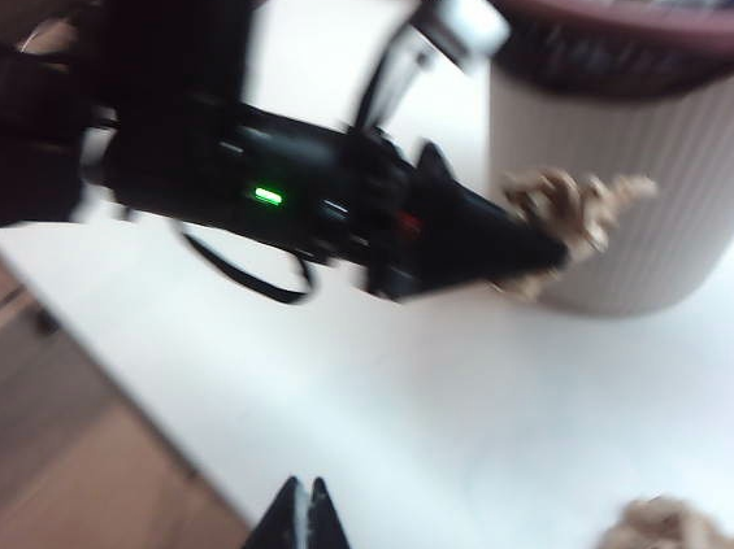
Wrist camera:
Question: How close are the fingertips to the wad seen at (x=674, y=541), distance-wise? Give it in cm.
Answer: 33.9 centimeters

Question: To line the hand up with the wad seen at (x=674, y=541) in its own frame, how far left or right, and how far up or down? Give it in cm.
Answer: 19.0 centimeters to the right; 23.8 centimeters down

